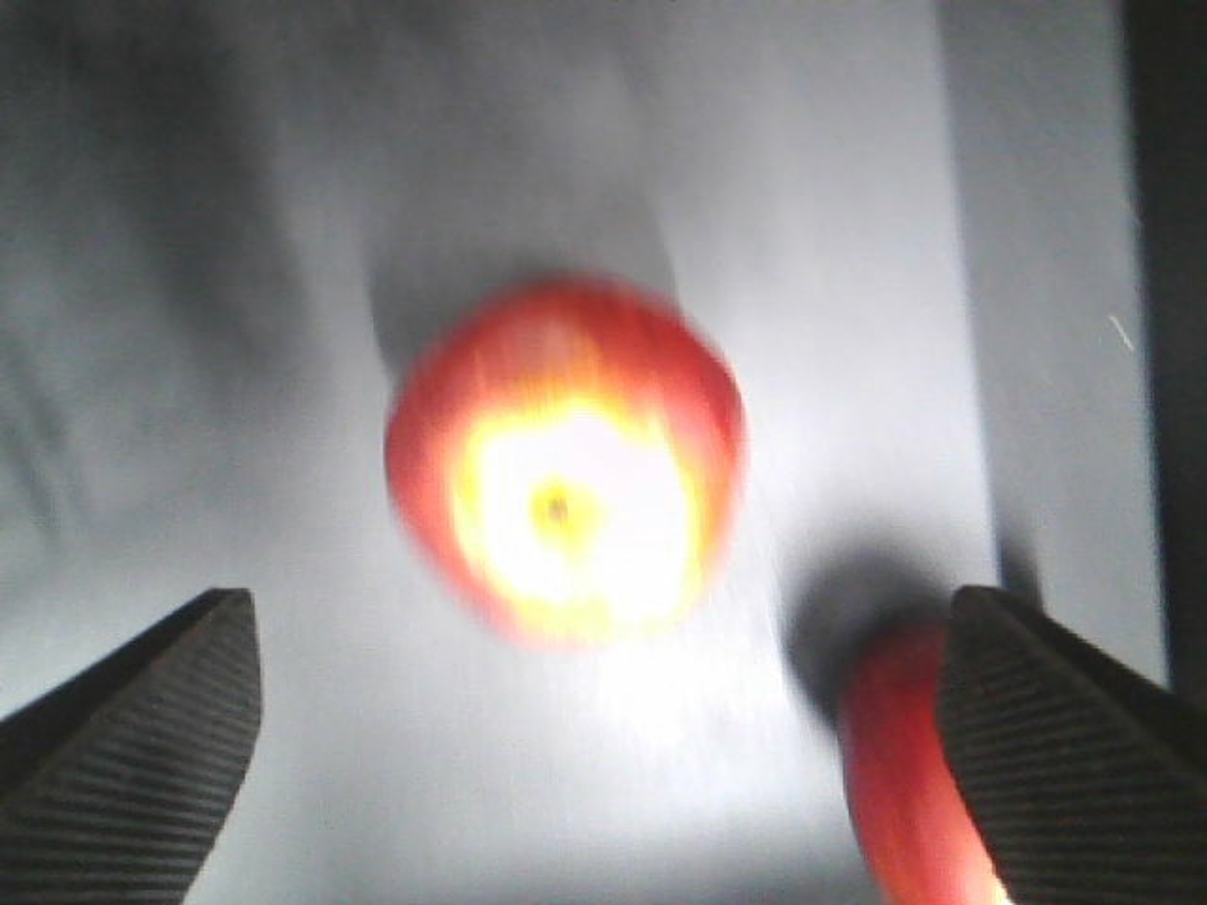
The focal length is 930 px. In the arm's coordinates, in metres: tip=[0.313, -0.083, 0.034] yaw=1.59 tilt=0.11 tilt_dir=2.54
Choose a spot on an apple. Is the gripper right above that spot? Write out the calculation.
Apple: pixel (562, 438)
Where the gripper would land: (579, 515)
Offset right in the picture: about -0.004 m
Offset up in the picture: about 0.015 m
Picture right, in the arm's axes = (cos(yaw), sin(yaw)) = (cos(1.59), sin(1.59)) = (-0.019, 1.000)
Picture up, in the arm's axes = (-sin(yaw), cos(yaw)) = (-1.000, -0.019)
Move = offset right * picture right + offset up * picture up = -0.004 * (-0.019, 1.000) + 0.015 * (-1.000, -0.019) = (-0.015, -0.004) m
New position = tip + move = (0.313, -0.083) + (-0.015, -0.004) = (0.298, -0.087) m
Length of the move = sqrt((-0.015)^2 + (-0.004)^2) = 0.016 m
Lined up (within 0.02 m)? 0.016 < 0.02, so yes
